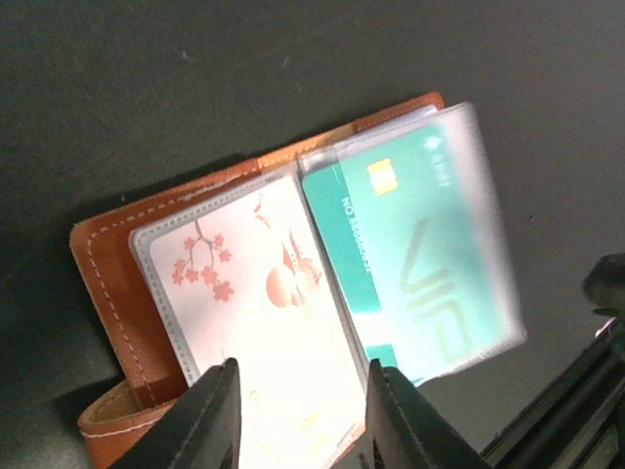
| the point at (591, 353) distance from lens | 30.5 cm. |
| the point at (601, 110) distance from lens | 32.0 cm. |
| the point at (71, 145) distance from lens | 11.5 cm. |
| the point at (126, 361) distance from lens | 11.7 cm. |
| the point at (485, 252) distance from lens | 18.7 cm. |
